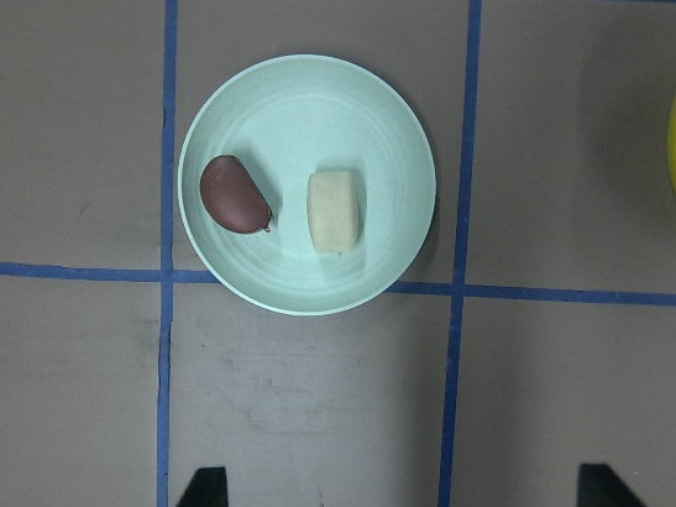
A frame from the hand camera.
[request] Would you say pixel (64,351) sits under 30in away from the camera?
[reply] yes
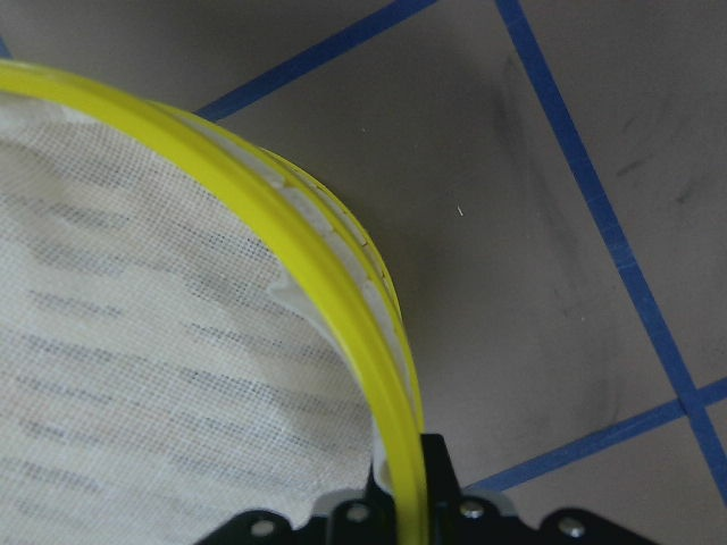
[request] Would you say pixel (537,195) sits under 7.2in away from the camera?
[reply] no
